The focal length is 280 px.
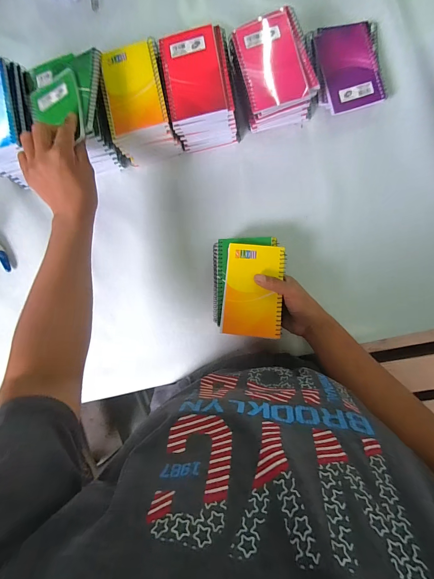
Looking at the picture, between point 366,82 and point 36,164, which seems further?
point 366,82

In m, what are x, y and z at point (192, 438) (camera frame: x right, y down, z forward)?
(-0.020, 0.120, 0.227)

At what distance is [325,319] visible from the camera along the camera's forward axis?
0.374 meters

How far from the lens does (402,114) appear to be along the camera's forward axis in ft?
1.489

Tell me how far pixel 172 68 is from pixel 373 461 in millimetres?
516

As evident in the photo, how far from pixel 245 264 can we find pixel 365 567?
1.040 ft

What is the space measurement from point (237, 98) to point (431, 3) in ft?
1.111

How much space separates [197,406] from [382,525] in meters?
0.148

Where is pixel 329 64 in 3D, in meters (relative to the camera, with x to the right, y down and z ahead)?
(0.176, -0.349, 0.436)

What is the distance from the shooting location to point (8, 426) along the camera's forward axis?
0.772 ft

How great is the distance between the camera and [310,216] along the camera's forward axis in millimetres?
463

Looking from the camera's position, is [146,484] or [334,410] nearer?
[146,484]

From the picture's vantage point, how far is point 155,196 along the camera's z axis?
19.11 inches

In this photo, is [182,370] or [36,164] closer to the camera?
[36,164]

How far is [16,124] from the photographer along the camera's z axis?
1.303 ft

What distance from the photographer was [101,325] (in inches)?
18.71

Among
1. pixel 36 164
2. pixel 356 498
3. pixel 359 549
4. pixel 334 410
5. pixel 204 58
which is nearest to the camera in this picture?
pixel 359 549

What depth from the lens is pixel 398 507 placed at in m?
0.176

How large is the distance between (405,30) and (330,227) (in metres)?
0.340

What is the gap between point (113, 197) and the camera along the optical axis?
1.632 ft

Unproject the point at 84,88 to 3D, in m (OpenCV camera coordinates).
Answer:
(-0.182, -0.275, 0.384)

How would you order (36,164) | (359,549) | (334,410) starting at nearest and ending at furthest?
(359,549) → (334,410) → (36,164)

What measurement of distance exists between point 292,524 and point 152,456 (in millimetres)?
106
